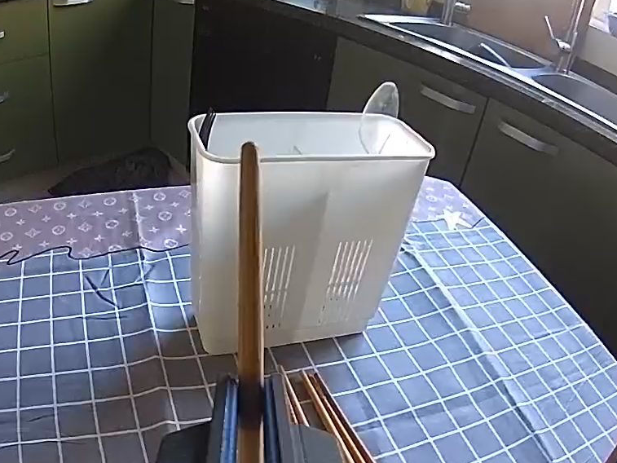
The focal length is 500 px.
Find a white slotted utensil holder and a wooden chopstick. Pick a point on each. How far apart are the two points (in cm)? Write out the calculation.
White slotted utensil holder: at (308, 240), depth ~ 30.2 cm
Wooden chopstick: at (249, 264), depth ~ 12.8 cm
Gap in the image plane ~ 4.0 cm
Depth gap = 30.2 - 12.8 = 17.4 cm
Distance = sqrt(gap in the image plane**2 + depth gap**2) = sqrt(4.0**2 + 17.4**2) = 17.9 cm
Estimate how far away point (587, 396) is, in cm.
34.3
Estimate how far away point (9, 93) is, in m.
1.50
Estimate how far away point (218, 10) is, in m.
1.36
